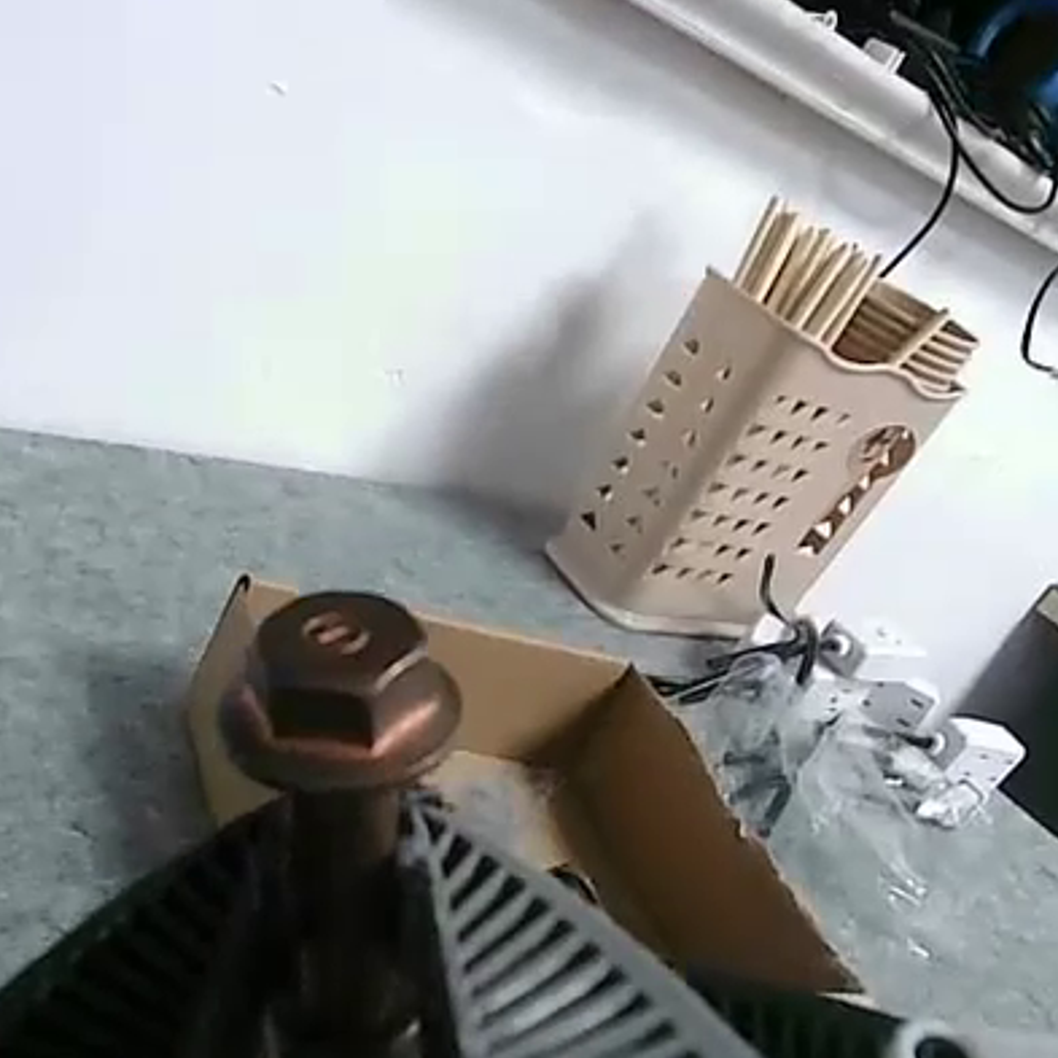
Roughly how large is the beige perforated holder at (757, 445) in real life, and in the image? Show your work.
True size: about 14.9 cm
Opposite edges: (652, 629), (825, 350)
Size in the image = sqrt((825 - 652)^2 + (629 - 350)^2) = 328 px
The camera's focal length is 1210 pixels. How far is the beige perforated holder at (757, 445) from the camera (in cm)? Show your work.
Depth = focal length * true size / size in the image = 1210 * 14.9 / 328 = 55.0 cm
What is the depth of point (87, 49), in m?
0.405
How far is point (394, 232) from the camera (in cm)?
51.5
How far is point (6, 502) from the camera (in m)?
0.426
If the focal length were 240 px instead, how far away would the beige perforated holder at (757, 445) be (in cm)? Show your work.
Depth = focal length * true size / size in the image = 240 * 14.9 / 328 = 10.9 cm
